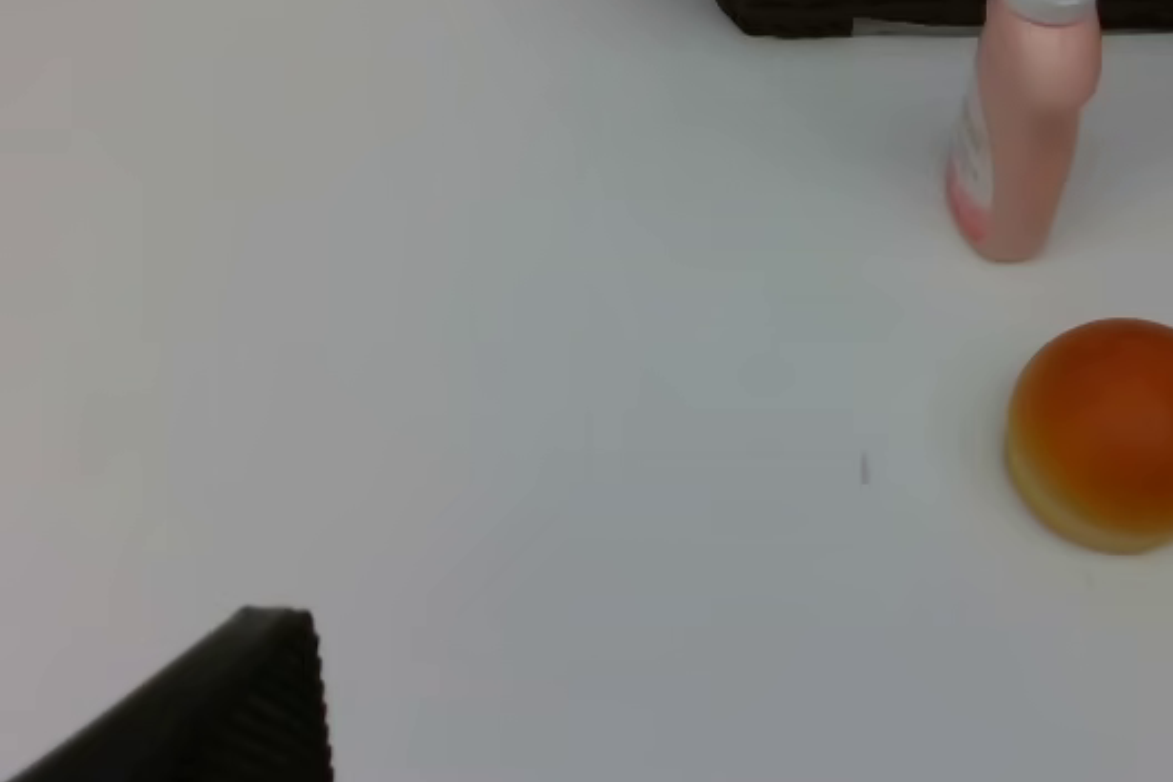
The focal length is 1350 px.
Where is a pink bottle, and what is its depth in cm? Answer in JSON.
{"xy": [1038, 49], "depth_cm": 40.8}
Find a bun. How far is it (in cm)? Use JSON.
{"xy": [1123, 416], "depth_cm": 38.6}
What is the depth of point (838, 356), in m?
0.457
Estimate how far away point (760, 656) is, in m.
0.396
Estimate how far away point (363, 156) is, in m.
0.505
